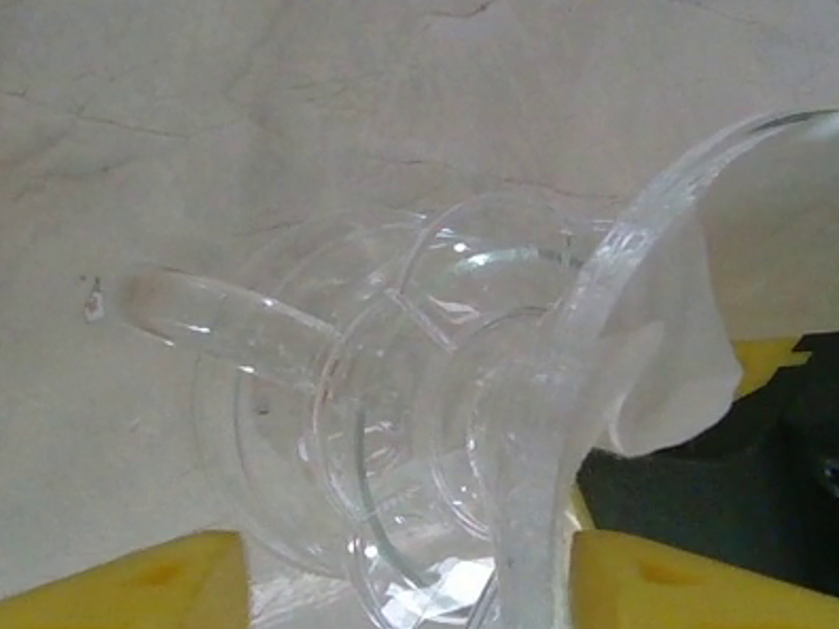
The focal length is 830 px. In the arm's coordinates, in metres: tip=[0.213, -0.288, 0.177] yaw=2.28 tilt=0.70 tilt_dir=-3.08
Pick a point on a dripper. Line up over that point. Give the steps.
Dripper: at (414, 428)
Spot straight below the gripper: (148, 429)
Offset right in the picture ≈ 0.083 m
Offset up in the picture ≈ -0.004 m
Picture right, in the arm's axes = (cos(yaw), sin(yaw)) = (cos(2.28), sin(2.28)) = (-0.651, 0.759)
Picture up, in the arm's axes = (-sin(yaw), cos(yaw)) = (-0.759, -0.651)
Move = offset right · picture right + offset up · picture up = 0.083 · (-0.651, 0.759) + (-0.004) · (-0.759, -0.651) = (-0.051, 0.066) m
New position = tip + move = (0.213, -0.288) + (-0.051, 0.066) = (0.162, -0.222) m
Distance to move = √((-0.051)² + 0.066²) = 0.083 m
Lined up before the move (within 0.02 m)? 0.083 ≥ 0.02, so no
